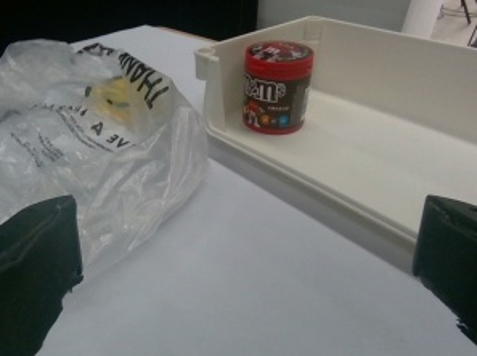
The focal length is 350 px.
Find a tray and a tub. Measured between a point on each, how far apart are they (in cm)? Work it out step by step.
Tray: at (389, 228), depth ≈ 23.2 cm
Tub: at (278, 85), depth ≈ 31.4 cm
Difference across the image ≈ 13.3 cm
Depth difference = 31.4 - 23.2 = 8.2 cm
Total distance = √(difference across the image² + depth difference²) = √(13.3² + 8.2²) = 15.6 cm
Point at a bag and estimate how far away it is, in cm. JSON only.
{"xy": [36, 146], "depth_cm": 31.9}
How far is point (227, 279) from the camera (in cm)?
21.8
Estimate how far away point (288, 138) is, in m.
0.34
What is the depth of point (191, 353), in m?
0.18
